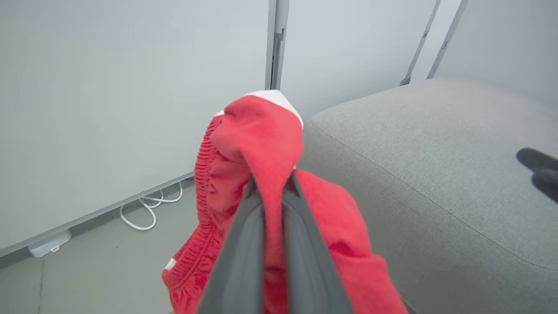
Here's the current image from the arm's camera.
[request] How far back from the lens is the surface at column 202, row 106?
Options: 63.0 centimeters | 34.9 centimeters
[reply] 63.0 centimeters
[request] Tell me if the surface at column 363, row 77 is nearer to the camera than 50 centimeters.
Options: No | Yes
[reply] No
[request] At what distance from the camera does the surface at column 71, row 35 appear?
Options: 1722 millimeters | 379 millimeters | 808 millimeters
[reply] 379 millimeters
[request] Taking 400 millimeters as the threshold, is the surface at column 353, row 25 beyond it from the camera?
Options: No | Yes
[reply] Yes
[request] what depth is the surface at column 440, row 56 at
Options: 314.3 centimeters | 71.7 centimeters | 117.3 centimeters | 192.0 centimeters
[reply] 117.3 centimeters
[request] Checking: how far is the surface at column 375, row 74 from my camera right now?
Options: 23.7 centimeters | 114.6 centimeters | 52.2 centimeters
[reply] 114.6 centimeters
